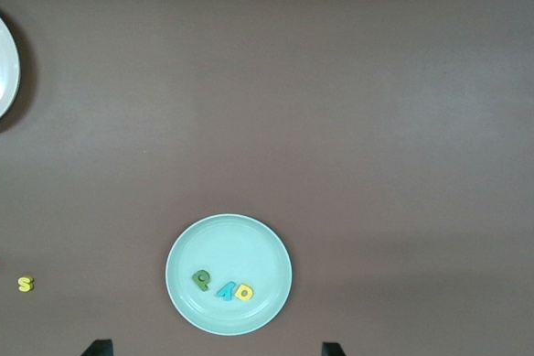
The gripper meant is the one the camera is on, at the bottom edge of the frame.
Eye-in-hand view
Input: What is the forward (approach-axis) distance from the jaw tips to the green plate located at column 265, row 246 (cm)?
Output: 40.1 cm.
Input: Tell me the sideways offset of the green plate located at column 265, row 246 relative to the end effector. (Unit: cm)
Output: Right: 4.9 cm.
